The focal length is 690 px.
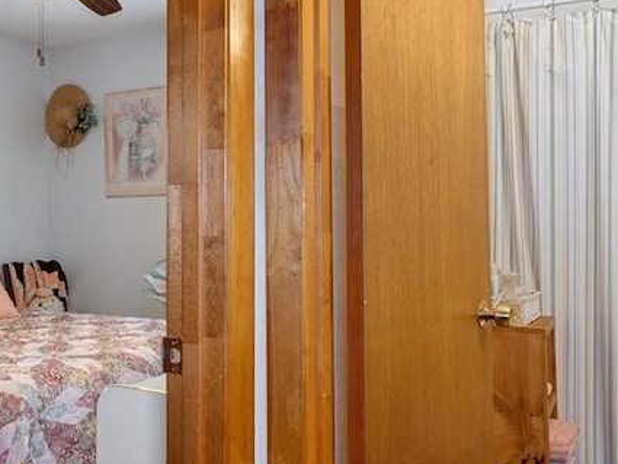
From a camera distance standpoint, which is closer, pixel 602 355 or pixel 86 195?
pixel 602 355

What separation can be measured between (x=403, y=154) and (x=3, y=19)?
11.4 feet

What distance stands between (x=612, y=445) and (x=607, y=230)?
81 centimetres

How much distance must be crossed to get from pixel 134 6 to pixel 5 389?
2494 mm

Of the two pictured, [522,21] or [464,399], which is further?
[522,21]

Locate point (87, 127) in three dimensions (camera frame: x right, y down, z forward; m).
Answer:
(-1.43, -0.68, 4.35)

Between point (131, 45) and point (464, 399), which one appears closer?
point (464, 399)

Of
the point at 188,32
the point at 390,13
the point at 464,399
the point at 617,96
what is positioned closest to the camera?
the point at 188,32

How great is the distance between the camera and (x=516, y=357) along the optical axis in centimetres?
220

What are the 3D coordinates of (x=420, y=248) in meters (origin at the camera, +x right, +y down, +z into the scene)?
(0.21, 0.03, 1.33)

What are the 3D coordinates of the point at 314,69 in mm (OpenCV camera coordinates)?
(9, -256, 1084)

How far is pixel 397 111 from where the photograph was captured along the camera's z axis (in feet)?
4.10

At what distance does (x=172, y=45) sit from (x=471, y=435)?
3.58 ft

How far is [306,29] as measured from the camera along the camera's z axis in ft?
3.48

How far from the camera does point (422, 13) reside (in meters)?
1.37

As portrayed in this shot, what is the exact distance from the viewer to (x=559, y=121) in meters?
2.82

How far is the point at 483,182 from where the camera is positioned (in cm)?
175

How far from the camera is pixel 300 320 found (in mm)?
1062

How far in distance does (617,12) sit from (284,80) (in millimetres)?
2155

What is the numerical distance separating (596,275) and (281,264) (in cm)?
206

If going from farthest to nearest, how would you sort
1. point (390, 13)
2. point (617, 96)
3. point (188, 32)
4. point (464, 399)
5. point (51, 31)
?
point (51, 31) → point (617, 96) → point (464, 399) → point (390, 13) → point (188, 32)

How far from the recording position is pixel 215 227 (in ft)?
3.30

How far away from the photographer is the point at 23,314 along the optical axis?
359cm
